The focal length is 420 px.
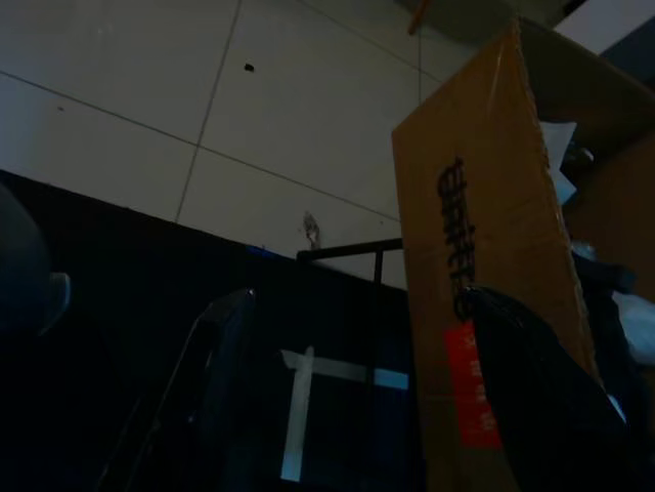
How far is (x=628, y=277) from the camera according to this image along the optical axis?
0.395 metres

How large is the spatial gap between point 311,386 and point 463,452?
48.5 cm

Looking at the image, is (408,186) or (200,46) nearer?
(408,186)

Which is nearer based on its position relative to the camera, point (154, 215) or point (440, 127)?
point (440, 127)

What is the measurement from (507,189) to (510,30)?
0.466 ft

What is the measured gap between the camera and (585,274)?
406 mm

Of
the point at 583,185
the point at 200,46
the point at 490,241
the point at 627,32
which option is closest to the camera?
the point at 490,241

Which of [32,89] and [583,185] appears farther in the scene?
[32,89]

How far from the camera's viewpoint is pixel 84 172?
0.749 metres

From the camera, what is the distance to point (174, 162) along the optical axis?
83.5 cm

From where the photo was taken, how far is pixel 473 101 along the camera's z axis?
38.1 centimetres

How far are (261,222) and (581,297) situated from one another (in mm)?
683

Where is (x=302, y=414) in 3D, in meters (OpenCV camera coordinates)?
(-0.040, 0.327, 0.767)

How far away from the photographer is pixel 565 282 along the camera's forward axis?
276 mm

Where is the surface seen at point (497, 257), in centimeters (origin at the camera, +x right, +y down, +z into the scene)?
(14.1, 1.5, 33.1)

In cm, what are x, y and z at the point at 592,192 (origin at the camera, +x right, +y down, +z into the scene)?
(37.7, -6.6, 57.0)

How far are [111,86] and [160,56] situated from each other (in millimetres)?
138

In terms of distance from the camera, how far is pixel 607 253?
0.539 metres

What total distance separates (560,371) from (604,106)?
53.3 cm

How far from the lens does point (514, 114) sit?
13.14 inches

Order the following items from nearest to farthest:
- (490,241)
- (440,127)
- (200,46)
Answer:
(490,241) < (440,127) < (200,46)

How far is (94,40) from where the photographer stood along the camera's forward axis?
0.856 metres

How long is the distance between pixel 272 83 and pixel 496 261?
85.2 cm
